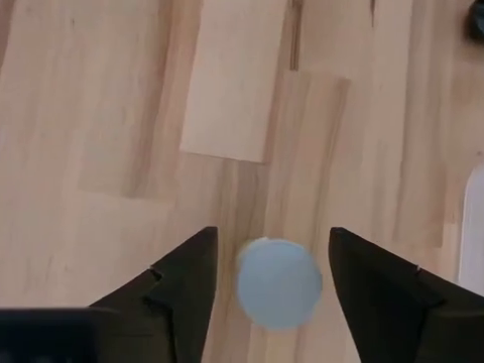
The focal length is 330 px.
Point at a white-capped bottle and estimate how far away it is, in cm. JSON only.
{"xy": [277, 282], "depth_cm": 9.8}
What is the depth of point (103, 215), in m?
0.157
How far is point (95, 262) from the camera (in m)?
0.155
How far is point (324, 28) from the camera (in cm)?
17.5
